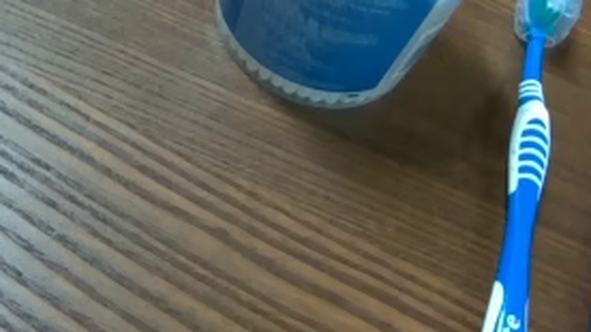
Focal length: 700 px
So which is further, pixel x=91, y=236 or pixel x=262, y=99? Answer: Pixel x=262, y=99.
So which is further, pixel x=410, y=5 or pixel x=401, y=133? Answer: Pixel x=401, y=133.
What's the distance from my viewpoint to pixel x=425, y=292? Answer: Approximately 21.8 cm.
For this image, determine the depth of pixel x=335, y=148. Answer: Approximately 23.2 cm.
